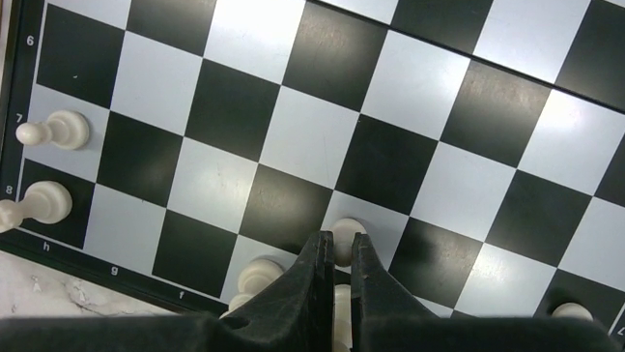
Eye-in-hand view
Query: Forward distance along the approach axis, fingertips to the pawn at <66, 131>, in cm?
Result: 4.0 cm.
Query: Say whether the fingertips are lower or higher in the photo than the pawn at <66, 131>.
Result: Lower.
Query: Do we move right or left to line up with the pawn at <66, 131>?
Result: Left.
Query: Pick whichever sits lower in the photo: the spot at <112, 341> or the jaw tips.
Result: The spot at <112, 341>.
